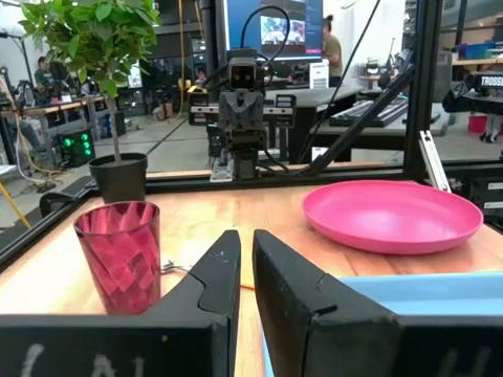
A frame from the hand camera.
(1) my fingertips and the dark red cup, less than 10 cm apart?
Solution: Nope
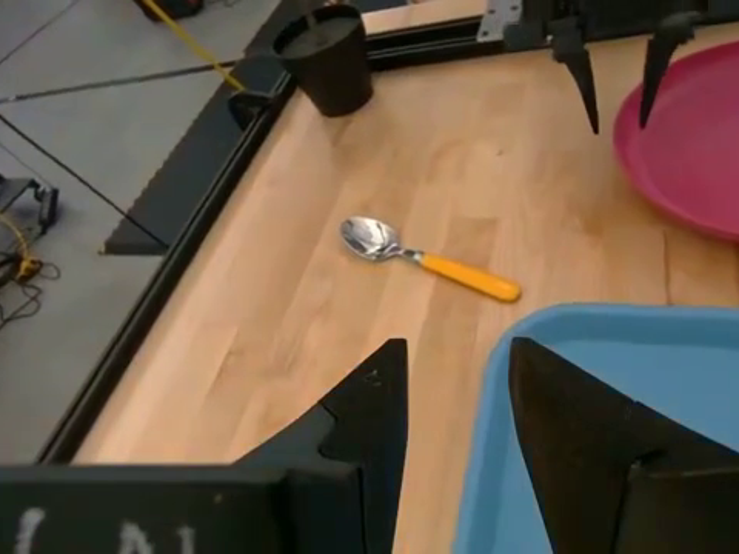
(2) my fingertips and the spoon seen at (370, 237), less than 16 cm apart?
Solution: Nope
